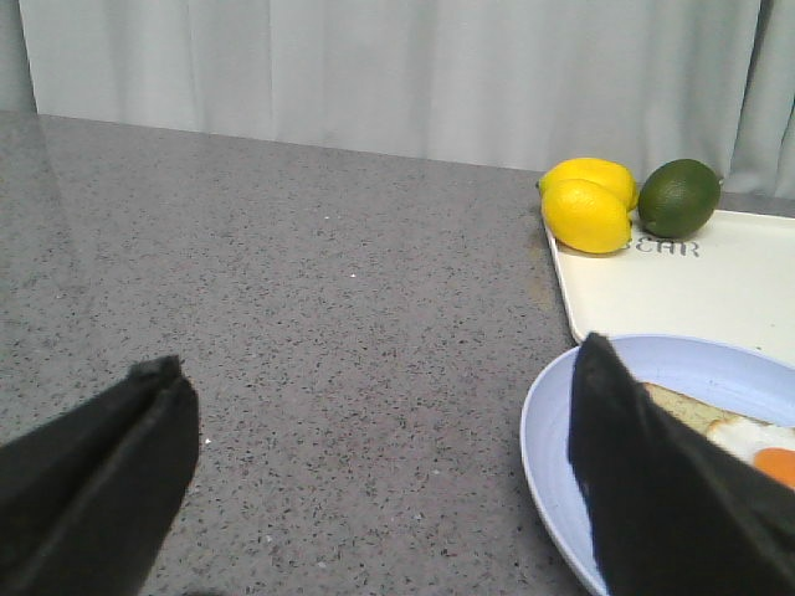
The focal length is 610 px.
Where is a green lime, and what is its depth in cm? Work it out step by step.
Location: (680, 195)
Edge pixels: (654, 233), (702, 162)
Apparent span = sqrt((702 - 654)^2 + (233 - 162)^2) = 86 px
True span ≈ 7.7 cm
Distance from the camera = focal length * true span / apparent span = 610 * 7.7 / 86 = 54.6 cm
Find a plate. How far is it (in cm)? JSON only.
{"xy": [738, 379], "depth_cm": 38.9}
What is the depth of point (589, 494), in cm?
10.0
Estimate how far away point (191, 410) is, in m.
0.10
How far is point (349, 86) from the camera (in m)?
0.69
